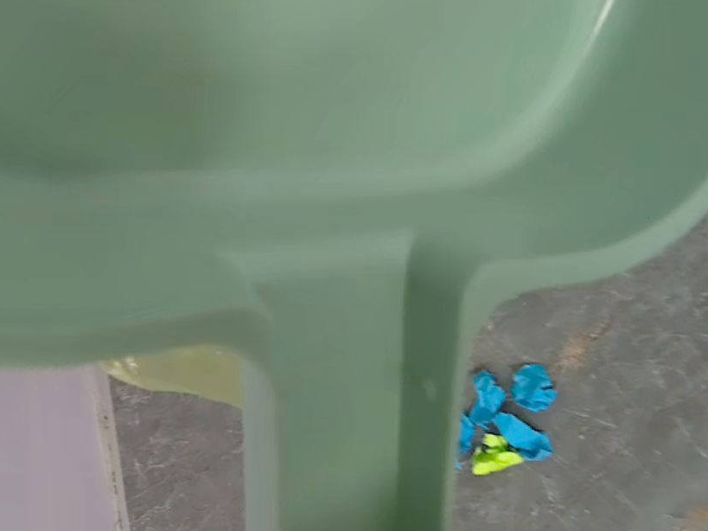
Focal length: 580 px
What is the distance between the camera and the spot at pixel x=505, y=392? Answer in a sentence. The camera is 39.7 cm from the spot at pixel x=505, y=392.
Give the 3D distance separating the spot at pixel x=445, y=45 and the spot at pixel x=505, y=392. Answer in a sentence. It's about 32.4 cm.
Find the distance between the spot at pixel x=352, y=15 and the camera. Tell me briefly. 9.4 cm, roughly.
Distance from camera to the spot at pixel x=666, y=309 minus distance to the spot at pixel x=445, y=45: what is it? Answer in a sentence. The spot at pixel x=666, y=309 is farther by 26.5 cm.
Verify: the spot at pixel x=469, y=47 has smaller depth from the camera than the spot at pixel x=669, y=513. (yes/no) yes
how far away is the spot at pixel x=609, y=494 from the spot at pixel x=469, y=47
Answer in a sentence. It comes to 32.9 cm.
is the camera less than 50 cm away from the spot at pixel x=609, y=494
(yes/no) yes
